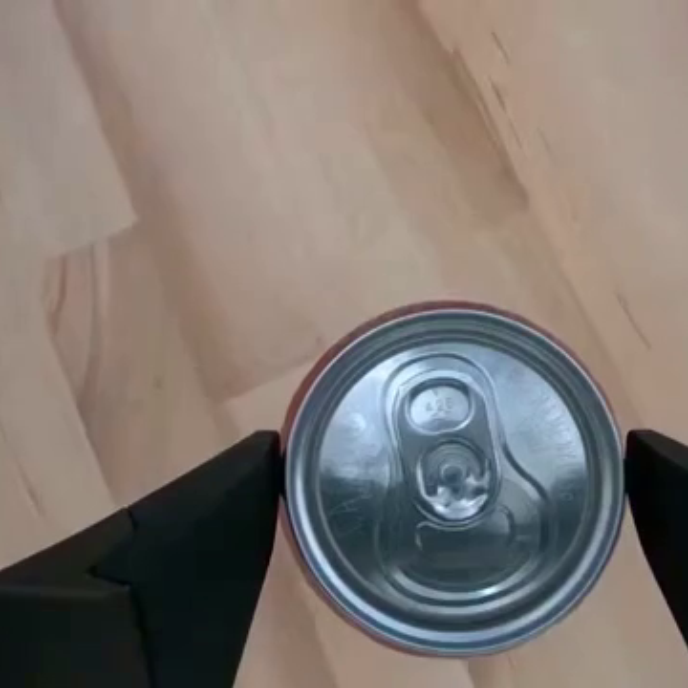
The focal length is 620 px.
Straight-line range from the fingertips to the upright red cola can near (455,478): 12 millimetres.
